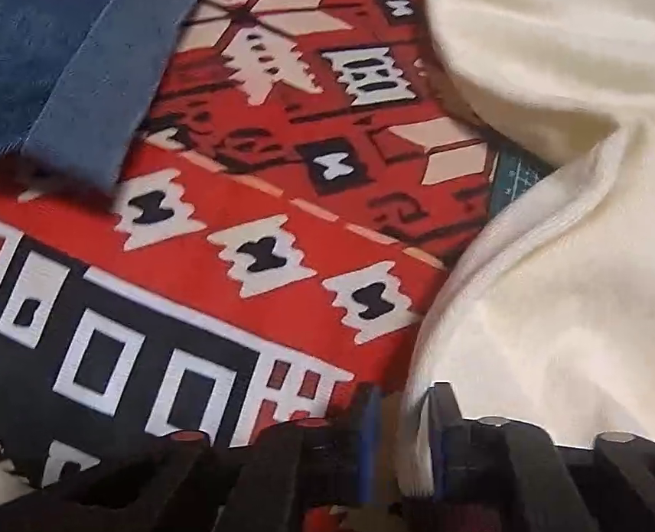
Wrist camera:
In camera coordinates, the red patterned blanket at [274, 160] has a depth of 9 in.
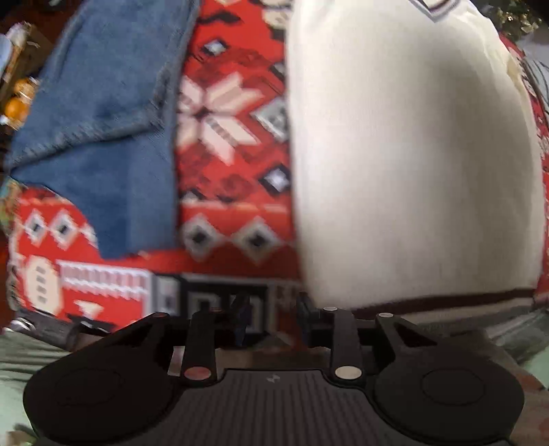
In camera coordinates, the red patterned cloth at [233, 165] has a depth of 8 in.
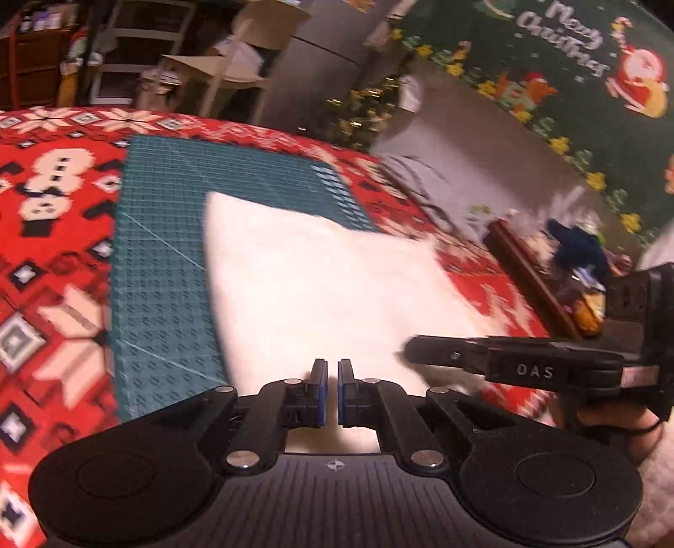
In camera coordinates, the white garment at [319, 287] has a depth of 9 in.
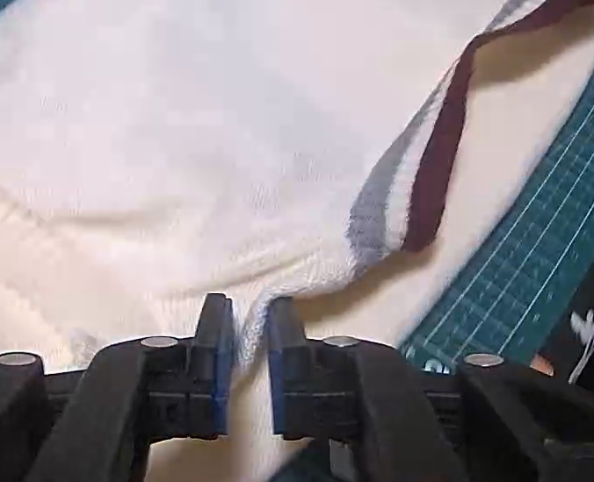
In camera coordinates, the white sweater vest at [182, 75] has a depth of 9 in.
